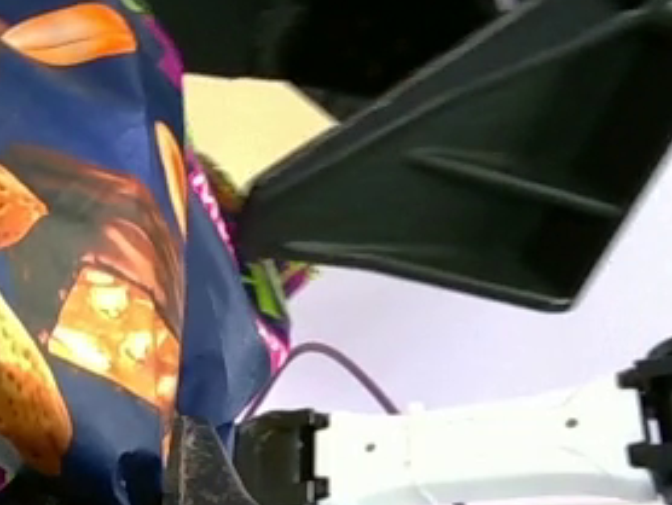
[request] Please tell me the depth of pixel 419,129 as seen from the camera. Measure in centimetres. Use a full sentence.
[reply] The distance from the camera to pixel 419,129 is 17.7 centimetres.
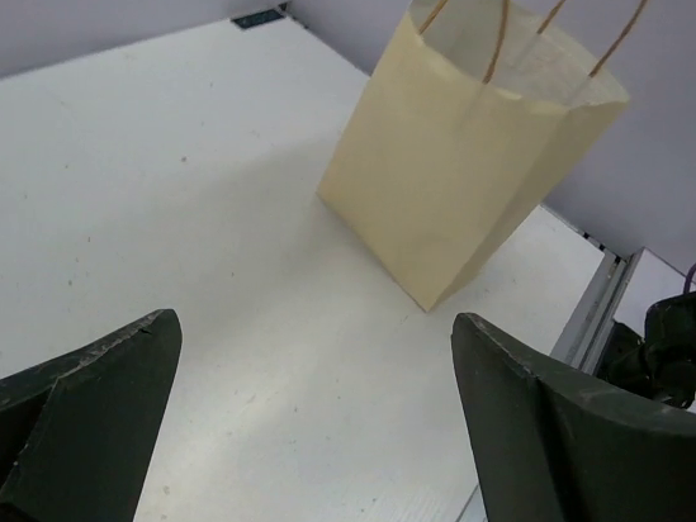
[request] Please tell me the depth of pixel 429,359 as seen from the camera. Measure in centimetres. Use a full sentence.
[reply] The distance from the camera to pixel 429,359 is 54.3 centimetres.
